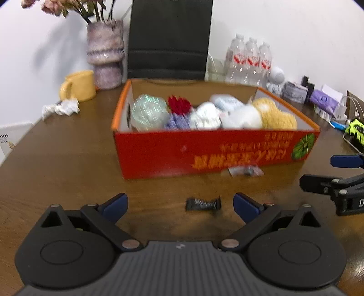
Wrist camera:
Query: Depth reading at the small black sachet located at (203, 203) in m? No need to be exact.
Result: 0.18 metres
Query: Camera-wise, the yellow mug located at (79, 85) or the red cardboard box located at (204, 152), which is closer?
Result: the red cardboard box
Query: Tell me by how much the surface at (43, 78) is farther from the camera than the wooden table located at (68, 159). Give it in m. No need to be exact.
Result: 0.29 metres
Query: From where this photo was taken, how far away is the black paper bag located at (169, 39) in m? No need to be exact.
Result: 0.44 metres
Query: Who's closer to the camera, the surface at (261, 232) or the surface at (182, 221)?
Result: the surface at (261, 232)
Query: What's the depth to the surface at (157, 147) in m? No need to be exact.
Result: 0.18 metres
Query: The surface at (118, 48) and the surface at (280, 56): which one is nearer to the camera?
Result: the surface at (118, 48)
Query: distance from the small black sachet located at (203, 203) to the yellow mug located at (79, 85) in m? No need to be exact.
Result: 0.45 metres
